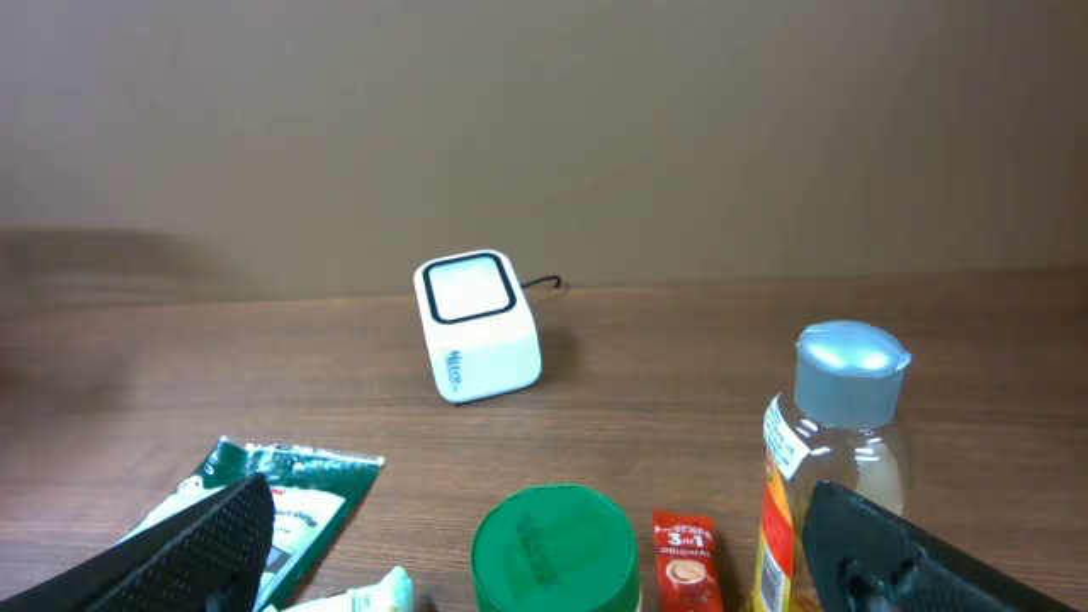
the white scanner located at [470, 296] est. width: 3 inches
